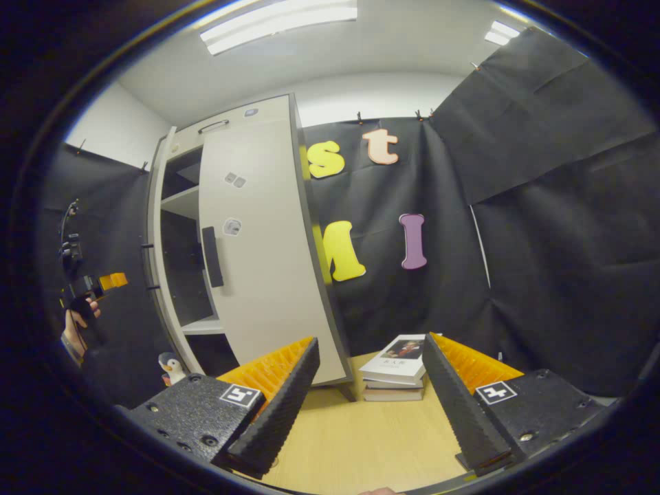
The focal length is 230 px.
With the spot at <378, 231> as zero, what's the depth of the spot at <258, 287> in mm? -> About -530 millimetres
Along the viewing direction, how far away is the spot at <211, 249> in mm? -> About 497 millimetres
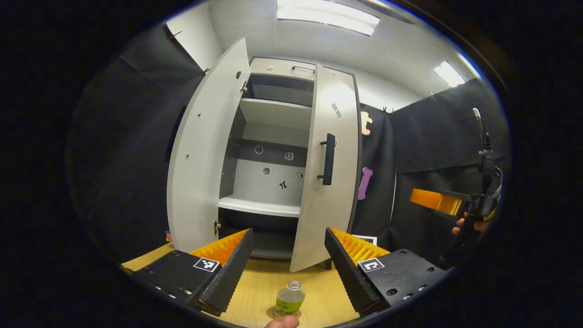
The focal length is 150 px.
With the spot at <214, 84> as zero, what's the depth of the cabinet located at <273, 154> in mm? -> About 451 millimetres
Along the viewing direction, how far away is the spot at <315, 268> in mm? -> About 498 millimetres
